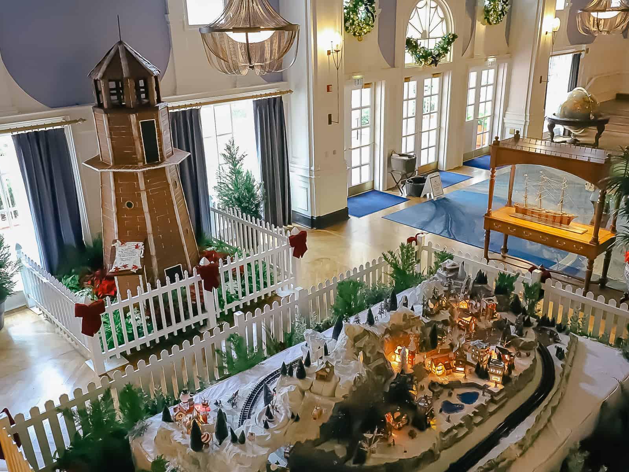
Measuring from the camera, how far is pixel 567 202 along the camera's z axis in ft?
32.5

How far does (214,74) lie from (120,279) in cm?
331

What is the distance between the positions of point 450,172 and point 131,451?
9.91 metres

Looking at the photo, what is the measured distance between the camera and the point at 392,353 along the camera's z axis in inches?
160

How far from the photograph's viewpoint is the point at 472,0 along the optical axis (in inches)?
442

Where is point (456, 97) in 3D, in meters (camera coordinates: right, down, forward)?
(3.12, -3.05, 11.52)

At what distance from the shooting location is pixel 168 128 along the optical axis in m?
6.15

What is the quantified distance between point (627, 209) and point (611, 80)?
1213cm

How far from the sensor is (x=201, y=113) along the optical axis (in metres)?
7.76

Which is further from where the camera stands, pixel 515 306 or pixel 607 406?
pixel 515 306

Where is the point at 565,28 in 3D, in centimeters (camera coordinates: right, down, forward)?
(638, -527, 1336)

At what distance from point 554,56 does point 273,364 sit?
1267cm

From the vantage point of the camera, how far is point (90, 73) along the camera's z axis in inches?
223

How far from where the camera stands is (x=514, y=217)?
7.38m

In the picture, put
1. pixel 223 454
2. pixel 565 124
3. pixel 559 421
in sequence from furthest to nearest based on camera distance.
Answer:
pixel 565 124, pixel 559 421, pixel 223 454

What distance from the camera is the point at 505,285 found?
506 centimetres

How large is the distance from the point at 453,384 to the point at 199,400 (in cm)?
191

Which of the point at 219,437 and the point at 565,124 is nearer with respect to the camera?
the point at 219,437

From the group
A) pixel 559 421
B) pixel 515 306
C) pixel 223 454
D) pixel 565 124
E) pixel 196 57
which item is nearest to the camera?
pixel 223 454

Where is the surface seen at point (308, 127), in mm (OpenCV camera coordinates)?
(-100, -1781, 8562)

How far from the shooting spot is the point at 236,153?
7.84 meters

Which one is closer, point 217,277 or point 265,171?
point 217,277

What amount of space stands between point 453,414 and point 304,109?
598cm
